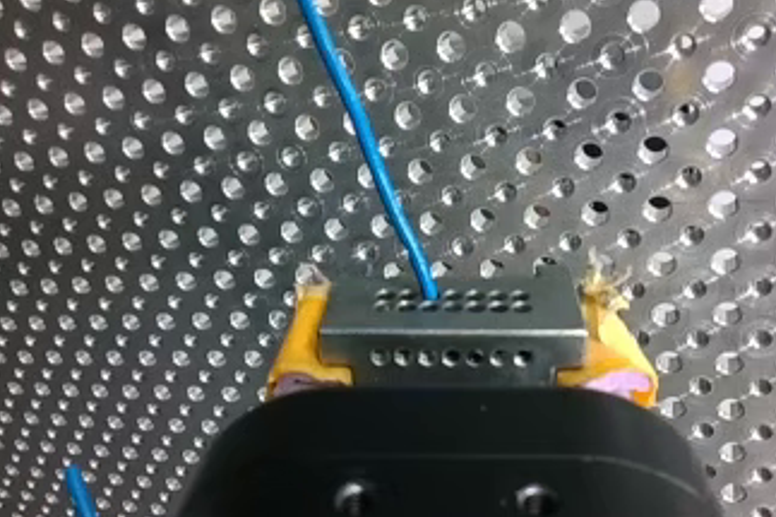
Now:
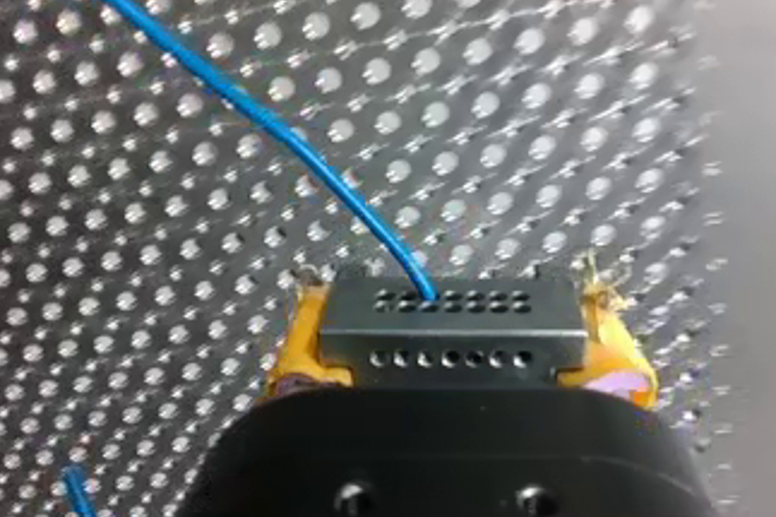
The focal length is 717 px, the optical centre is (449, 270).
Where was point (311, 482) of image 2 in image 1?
on the gripper
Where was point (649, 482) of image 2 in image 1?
on the gripper
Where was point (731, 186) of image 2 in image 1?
out of view
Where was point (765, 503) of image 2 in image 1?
out of view
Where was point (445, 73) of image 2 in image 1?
out of view
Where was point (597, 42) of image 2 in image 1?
out of view
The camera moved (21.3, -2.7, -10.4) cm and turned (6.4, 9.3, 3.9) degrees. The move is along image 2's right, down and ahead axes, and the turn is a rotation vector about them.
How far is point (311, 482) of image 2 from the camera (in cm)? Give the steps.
In image 1: it moves with the camera, so can't triangulate
Estimated depth ≈ 7.6 cm
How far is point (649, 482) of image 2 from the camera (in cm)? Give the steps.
In image 1: it moves with the camera, so can't triangulate
Estimated depth ≈ 7.7 cm
